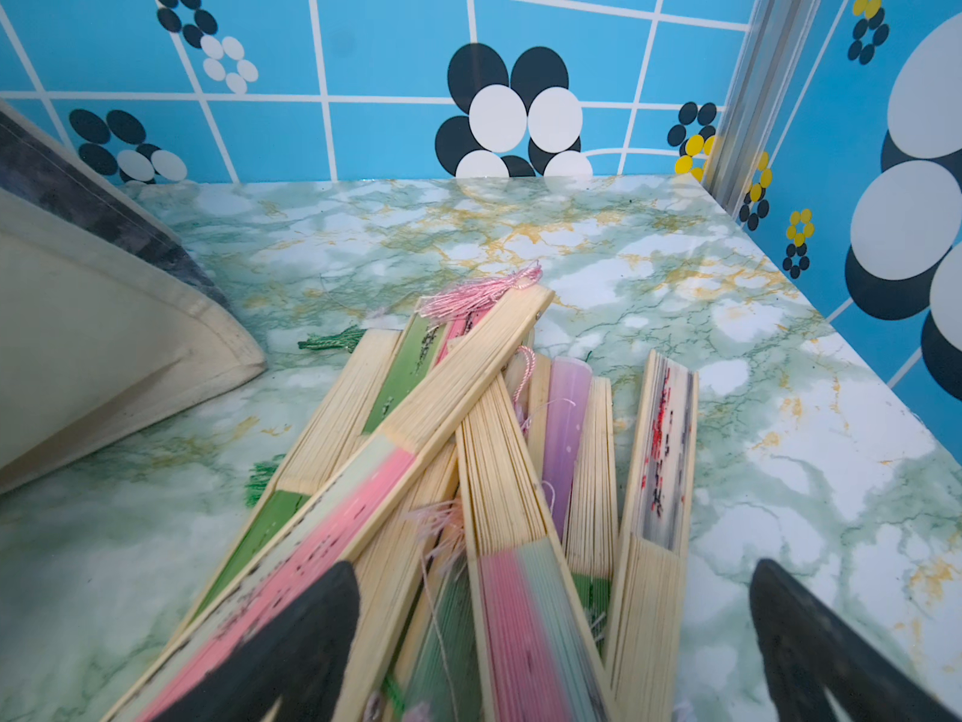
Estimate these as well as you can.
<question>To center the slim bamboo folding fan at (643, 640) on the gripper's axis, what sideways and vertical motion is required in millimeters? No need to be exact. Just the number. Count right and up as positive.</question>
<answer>(+38, -68)</answer>
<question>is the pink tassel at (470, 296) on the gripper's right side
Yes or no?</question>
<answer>no</answer>
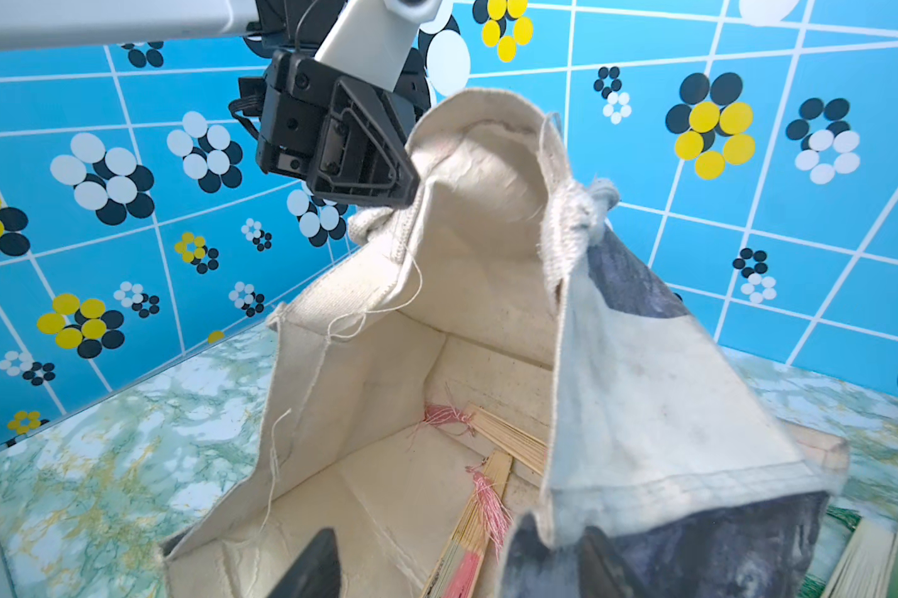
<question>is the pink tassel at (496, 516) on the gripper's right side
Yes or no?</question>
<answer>yes</answer>
